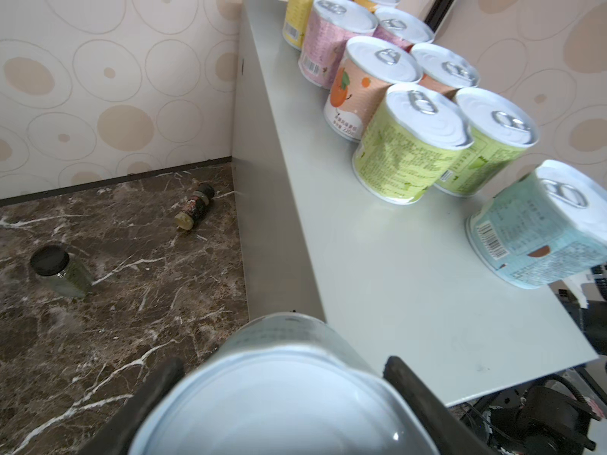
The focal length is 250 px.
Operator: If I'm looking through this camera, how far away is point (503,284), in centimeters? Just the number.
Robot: 22.2
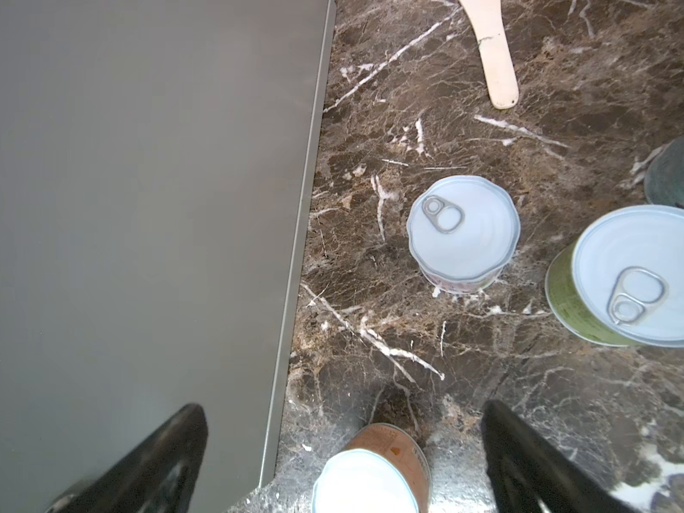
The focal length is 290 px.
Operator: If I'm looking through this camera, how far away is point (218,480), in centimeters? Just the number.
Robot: 21.5
